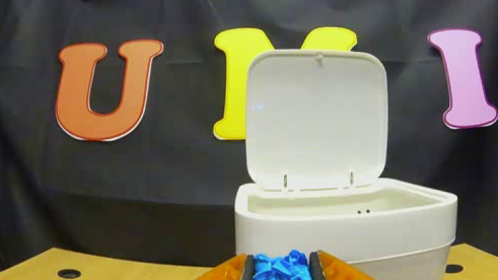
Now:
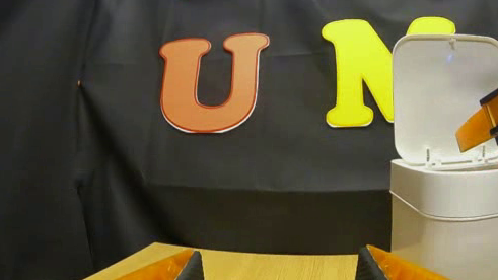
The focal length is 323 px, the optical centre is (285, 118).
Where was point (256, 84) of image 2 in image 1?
[146, 93]
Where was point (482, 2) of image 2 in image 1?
[392, 13]
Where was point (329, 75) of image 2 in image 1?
[219, 85]
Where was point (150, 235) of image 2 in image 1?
[49, 240]
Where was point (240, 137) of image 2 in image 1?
[129, 146]
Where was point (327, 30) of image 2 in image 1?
[219, 39]
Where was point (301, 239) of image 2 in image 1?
[189, 252]
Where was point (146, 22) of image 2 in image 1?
[50, 25]
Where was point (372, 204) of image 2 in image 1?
hidden
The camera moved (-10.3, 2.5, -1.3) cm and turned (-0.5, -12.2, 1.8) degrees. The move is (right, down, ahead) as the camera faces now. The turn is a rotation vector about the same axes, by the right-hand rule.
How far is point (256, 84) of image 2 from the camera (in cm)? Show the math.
Same point in image 1: (146, 93)
Lens distortion: too large to triangulate
Estimated depth ≈ 76.4 cm
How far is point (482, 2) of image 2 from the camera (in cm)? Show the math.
Same point in image 1: (392, 13)
Lens distortion: too large to triangulate
Estimated depth ≈ 68.3 cm
